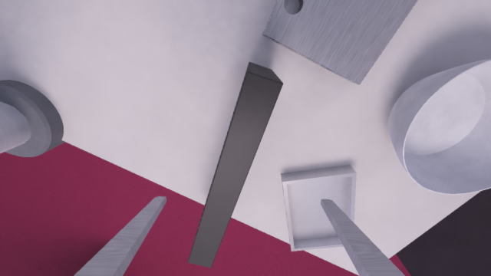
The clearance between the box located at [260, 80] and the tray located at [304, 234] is 5.8 cm.
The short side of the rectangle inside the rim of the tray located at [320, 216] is 7.8 cm.
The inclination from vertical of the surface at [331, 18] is 90 deg.
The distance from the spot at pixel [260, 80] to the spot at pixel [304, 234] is 26.3 cm.
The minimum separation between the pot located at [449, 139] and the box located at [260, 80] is 12.3 cm.
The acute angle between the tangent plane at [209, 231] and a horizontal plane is 0 deg.
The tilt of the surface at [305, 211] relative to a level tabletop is 0 deg.
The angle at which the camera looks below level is 66 deg.
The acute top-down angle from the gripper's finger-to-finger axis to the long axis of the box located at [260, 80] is 73 deg.
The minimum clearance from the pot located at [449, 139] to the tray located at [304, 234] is 4.5 cm.
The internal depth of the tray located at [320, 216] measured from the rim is 1.4 cm.
